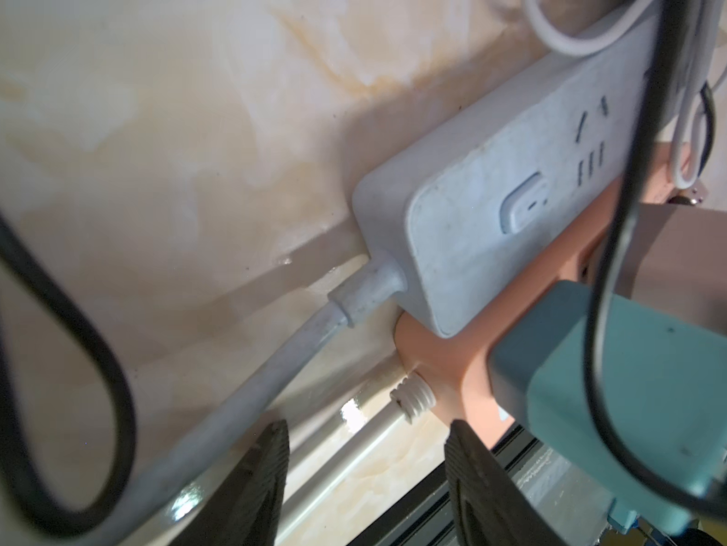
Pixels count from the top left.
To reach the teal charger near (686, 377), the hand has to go right.
